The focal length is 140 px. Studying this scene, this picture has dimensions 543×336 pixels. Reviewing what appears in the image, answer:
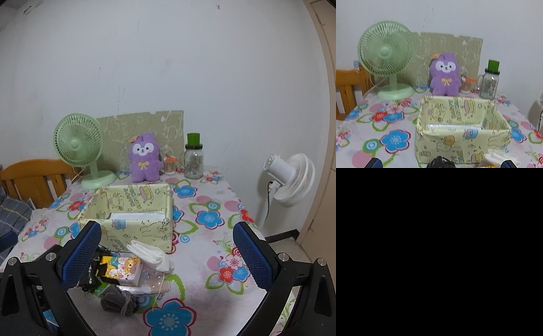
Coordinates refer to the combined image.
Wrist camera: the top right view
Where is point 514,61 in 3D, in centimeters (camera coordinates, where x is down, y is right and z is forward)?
(-15.1, 42.5, 73.5)

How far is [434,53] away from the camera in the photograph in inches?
27.97

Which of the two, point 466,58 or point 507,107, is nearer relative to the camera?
point 507,107

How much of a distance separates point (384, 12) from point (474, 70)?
0.562m

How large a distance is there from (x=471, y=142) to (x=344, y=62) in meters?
0.777

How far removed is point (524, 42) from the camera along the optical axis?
69.9cm

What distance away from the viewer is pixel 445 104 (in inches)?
15.13

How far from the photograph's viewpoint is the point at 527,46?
70.8 centimetres

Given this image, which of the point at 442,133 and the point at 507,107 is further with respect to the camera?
the point at 507,107

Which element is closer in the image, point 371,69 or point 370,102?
point 371,69

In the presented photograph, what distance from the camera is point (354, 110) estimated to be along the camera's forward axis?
0.472 meters

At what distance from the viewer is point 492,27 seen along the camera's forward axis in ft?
2.217

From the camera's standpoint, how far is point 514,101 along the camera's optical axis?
0.811m

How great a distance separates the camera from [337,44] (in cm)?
63.8

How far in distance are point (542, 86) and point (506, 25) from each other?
0.482 meters

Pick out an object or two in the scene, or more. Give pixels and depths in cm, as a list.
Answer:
- green desk fan (387, 61): 48.4 cm
- purple plush toy (445, 75): 62.4 cm
- pale yellow fabric storage box (463, 139): 24.6 cm
- green lid (493, 65): 60.5 cm

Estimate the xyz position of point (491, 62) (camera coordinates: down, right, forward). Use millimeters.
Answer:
(-106, 229, 610)

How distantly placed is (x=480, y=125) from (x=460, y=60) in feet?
1.345
